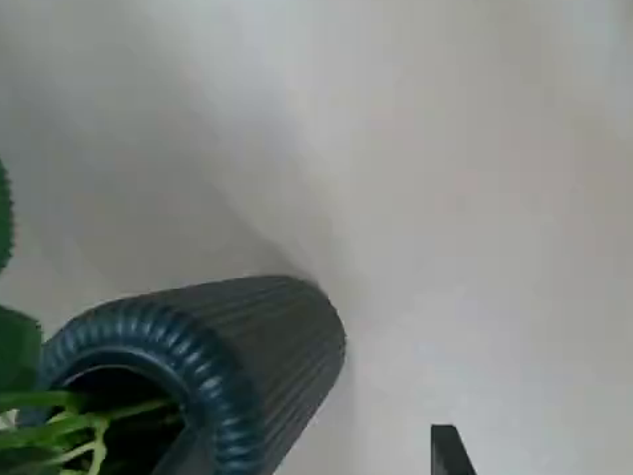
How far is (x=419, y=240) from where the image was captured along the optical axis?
1.227 feet

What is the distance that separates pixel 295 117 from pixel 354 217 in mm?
86

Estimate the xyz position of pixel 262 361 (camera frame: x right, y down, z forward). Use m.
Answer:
(-0.023, 0.054, 0.224)

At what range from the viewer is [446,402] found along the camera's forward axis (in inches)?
14.31

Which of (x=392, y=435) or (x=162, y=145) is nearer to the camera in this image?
(x=392, y=435)

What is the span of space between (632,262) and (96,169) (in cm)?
40.1

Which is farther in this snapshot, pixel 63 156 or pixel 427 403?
pixel 63 156

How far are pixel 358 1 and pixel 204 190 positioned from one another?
7.16 inches

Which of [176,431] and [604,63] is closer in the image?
[176,431]

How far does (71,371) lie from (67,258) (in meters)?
0.20

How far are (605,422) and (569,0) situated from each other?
31.5 cm

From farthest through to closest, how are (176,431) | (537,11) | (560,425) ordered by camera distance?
(537,11) → (560,425) → (176,431)

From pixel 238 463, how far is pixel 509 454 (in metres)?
0.25

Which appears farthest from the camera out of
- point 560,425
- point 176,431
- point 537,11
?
point 537,11

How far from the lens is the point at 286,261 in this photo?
14.90 inches

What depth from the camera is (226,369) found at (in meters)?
0.20

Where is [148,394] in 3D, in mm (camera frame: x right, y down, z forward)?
(-74, 70, 230)

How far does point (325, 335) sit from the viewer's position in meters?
0.33

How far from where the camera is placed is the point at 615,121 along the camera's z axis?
37.2 cm

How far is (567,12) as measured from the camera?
380 millimetres

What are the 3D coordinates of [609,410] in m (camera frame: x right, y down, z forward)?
(0.214, 0.127, 0.356)

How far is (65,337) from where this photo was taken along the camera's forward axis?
0.21 metres

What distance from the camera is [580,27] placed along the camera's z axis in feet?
1.24
